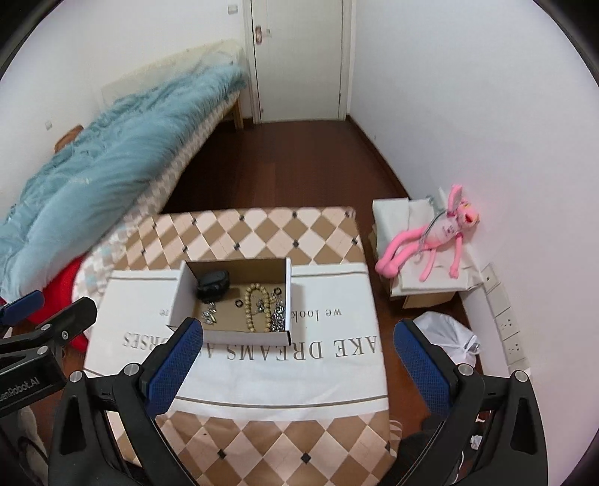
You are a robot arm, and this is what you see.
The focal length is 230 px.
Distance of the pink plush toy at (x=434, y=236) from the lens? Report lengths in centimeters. 72.1 cm
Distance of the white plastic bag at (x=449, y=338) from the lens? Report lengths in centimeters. 58.4 cm
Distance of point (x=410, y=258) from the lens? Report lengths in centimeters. 73.0 cm
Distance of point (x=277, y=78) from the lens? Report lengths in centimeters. 166.5 cm
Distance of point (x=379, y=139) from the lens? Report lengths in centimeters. 141.3 cm
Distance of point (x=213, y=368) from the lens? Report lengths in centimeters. 31.1 cm
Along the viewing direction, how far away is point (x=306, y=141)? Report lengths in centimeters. 171.5 cm
